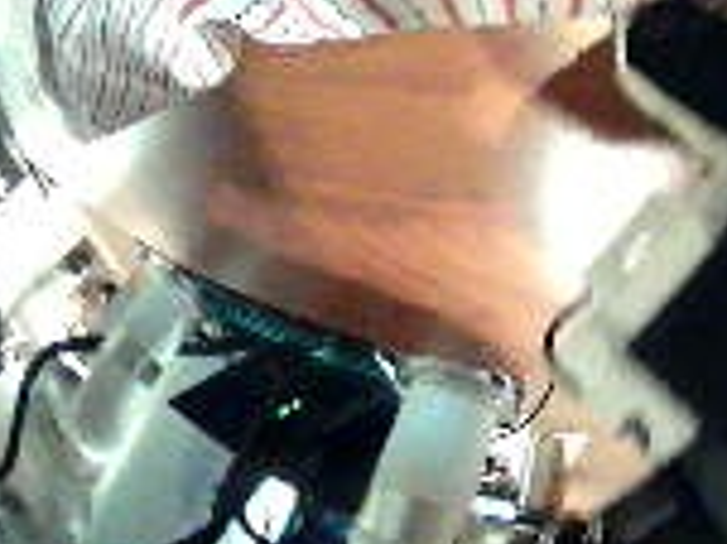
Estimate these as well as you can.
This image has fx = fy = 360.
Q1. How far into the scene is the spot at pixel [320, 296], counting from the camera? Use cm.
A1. 21.6

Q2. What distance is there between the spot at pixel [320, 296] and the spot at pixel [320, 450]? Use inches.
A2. 15.5

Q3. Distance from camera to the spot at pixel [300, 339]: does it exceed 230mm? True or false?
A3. True

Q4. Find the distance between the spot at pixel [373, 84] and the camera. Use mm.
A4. 90

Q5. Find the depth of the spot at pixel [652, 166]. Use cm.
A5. 6.7

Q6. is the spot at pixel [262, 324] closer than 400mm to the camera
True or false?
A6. False

